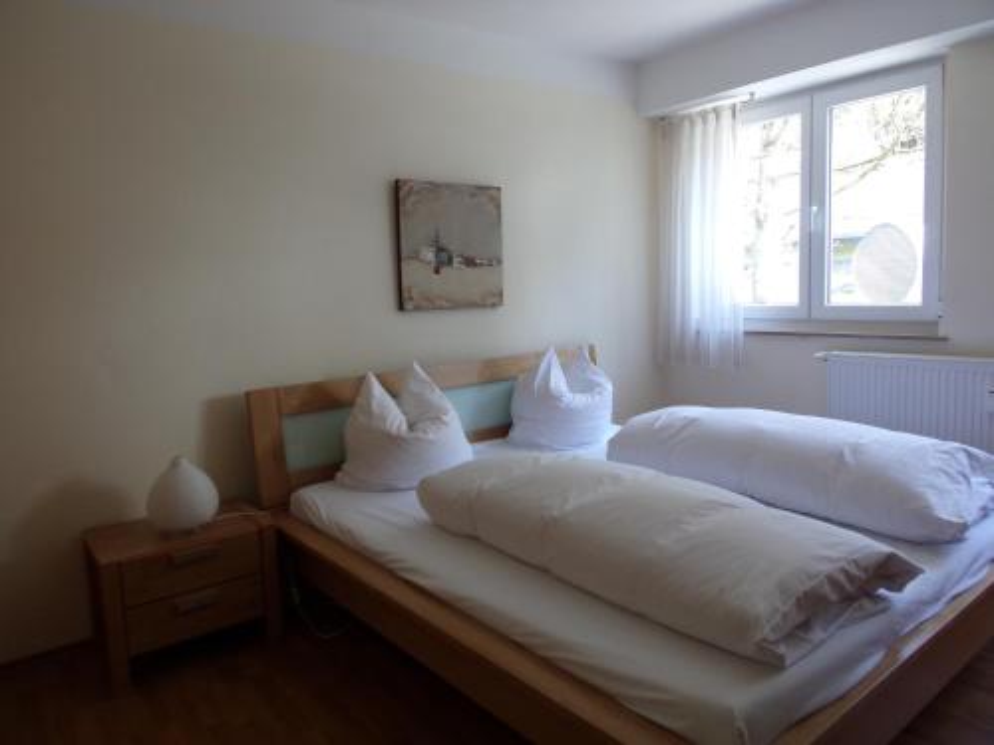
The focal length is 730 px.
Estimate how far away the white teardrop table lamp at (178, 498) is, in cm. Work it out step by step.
Edge pixels: (181, 455), (181, 531)
True size ≈ 24.9 cm
Size in pixels = 531 - 455 = 76 px
Distance from the camera = focal length × true size / size in pixels = 730 × 24.9 / 76 = 239.2 cm
